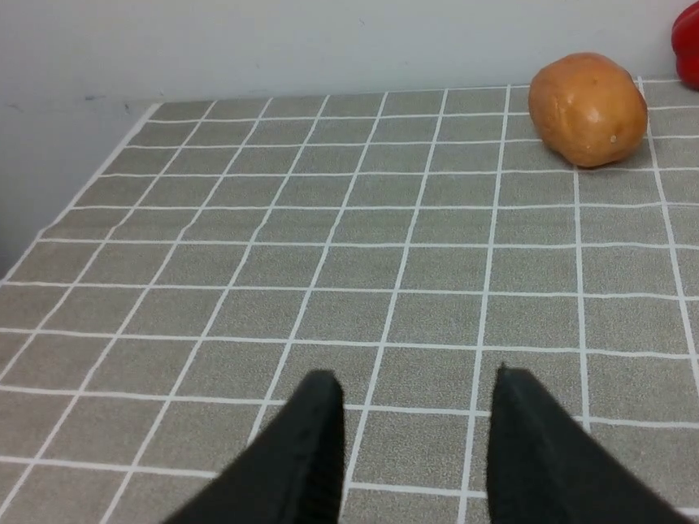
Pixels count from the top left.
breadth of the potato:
0.063 m.
